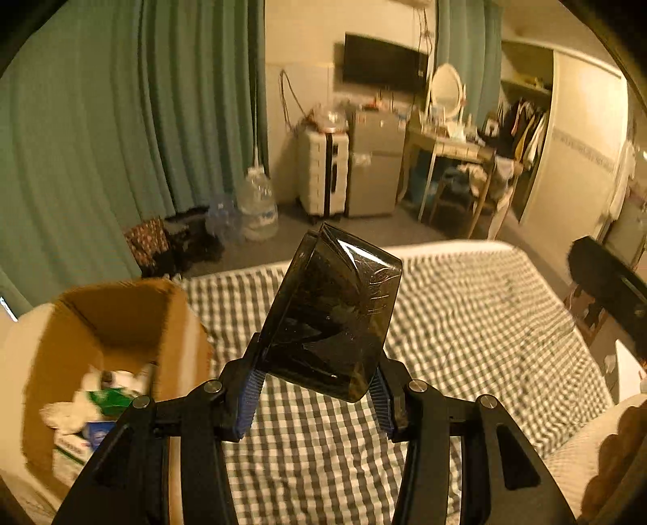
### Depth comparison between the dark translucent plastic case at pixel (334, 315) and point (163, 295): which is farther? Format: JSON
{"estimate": "point (163, 295)"}

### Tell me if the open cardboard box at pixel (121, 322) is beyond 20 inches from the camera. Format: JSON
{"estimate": false}

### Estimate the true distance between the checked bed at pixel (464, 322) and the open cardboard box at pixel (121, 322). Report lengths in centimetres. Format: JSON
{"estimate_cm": 55.1}

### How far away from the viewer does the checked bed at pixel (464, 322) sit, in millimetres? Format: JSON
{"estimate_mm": 381}

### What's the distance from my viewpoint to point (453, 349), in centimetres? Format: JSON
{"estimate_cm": 34.5}

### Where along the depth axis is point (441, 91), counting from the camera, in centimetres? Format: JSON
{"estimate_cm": 142.1}

